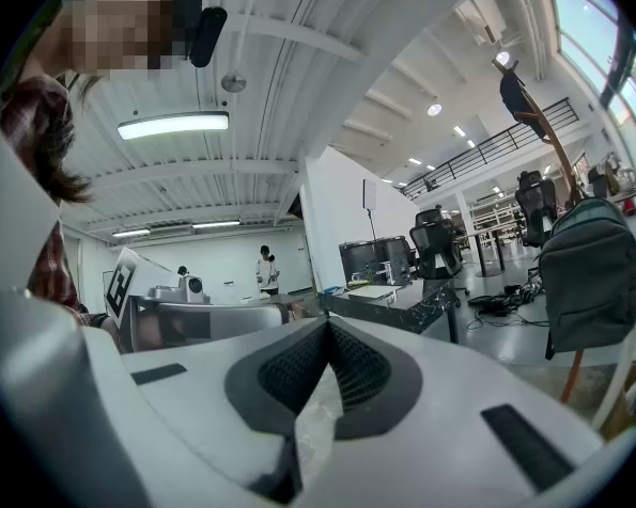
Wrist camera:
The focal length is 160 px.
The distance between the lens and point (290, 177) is 292 centimetres.
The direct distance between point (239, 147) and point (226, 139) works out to 24 centimetres.
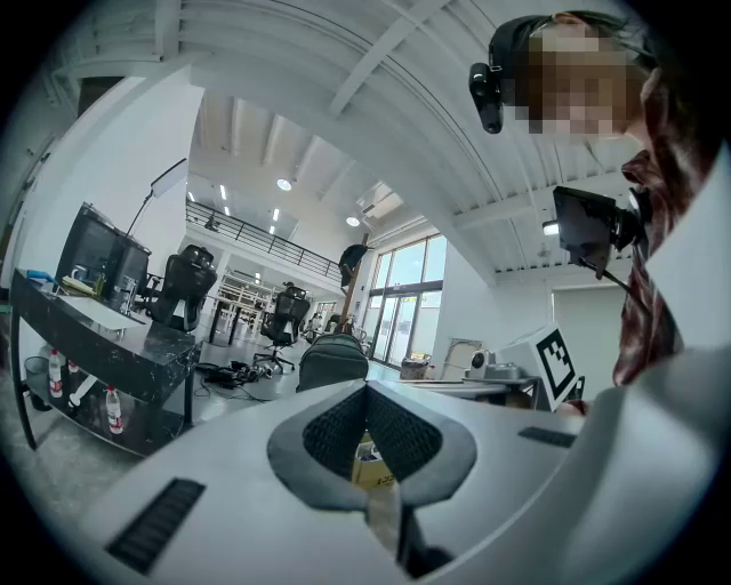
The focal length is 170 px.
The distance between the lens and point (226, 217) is 526 centimetres.
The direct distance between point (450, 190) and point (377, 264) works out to 561 centimetres.
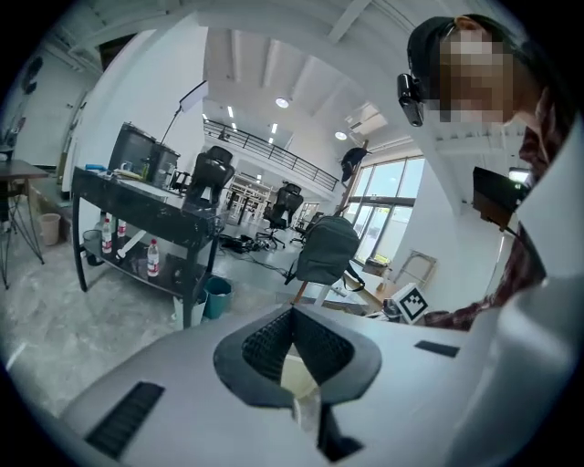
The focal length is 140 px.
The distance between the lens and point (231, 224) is 297 centimetres.
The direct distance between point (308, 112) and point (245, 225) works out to 566 centimetres.
